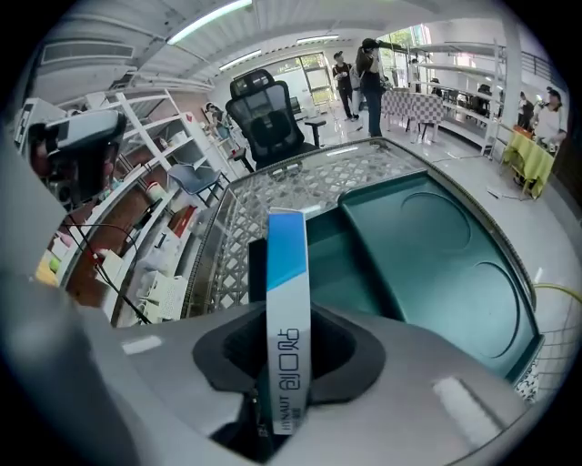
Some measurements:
If I'm looking through this camera, how far away is pixel x=316, y=194?
[1] 15.0 cm
[2] 65.2 cm
[3] 31.3 cm
-> 3
delta depth pixel x=202, y=223 vs pixel x=389, y=165?
[1] 56.2 cm
[2] 122.8 cm
[3] 83.1 cm
-> 2
From where the camera sits, does pixel x=346, y=118 lie nearer than pixel x=186, y=162?
[1] Yes
[2] No
-> 2
Depth reading at pixel x=255, y=192?
[1] 63.9 cm
[2] 40.0 cm
[3] 102.0 cm
-> 2
Camera distance of pixel x=226, y=219?
[1] 36.6 cm
[2] 67.3 cm
-> 1
what is distance between pixel x=316, y=194 and pixel x=255, y=192
[1] 19.2 cm
[2] 5.7 cm
[3] 10.5 cm
-> 1
